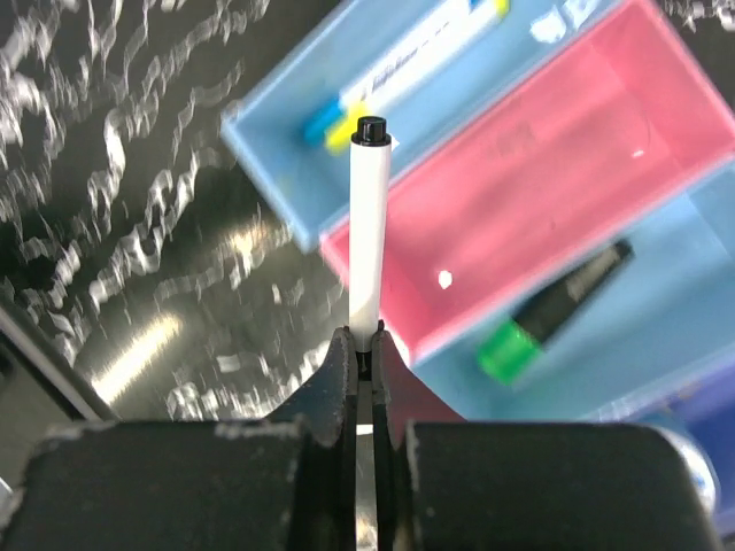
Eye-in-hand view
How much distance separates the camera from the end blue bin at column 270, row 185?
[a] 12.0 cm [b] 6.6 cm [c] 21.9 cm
c

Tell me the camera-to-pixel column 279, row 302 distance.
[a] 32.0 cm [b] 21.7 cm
a

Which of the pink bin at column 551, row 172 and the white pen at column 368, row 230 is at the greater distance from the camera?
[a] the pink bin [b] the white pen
a

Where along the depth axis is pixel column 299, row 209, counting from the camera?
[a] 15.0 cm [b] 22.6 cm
b

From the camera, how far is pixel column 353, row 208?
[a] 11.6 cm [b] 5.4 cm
a

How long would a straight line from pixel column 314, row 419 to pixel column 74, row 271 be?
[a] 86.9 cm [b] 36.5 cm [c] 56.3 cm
b

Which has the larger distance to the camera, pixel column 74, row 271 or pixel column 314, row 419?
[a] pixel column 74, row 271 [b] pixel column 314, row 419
a

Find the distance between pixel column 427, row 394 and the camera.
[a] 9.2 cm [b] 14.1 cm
a

